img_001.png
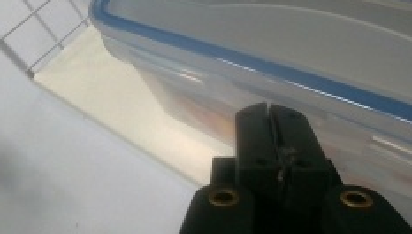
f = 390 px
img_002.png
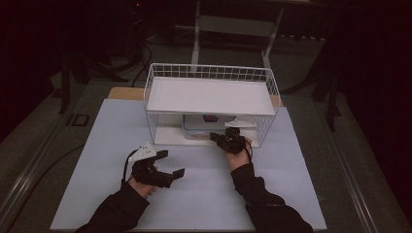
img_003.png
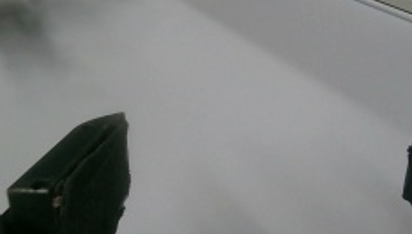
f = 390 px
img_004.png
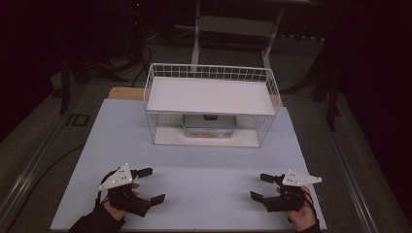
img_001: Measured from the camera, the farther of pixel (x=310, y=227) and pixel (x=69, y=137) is pixel (x=69, y=137).
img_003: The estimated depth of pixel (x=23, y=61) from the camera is 32.0 centimetres.
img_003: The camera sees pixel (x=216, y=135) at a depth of 21.6 centimetres.
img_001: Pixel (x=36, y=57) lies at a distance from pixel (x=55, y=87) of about 7.1 centimetres.
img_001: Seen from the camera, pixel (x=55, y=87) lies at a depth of 25.0 centimetres.
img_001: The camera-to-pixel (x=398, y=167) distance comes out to 9.0 centimetres.
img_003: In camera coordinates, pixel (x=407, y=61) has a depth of 22.1 centimetres.
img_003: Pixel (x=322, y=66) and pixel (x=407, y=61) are 4.9 centimetres apart.
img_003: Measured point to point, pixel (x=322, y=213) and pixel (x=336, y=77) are 9.2 centimetres apart.
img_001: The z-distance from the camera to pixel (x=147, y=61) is 14.9 centimetres.
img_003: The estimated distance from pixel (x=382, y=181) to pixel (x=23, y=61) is 28.2 centimetres.
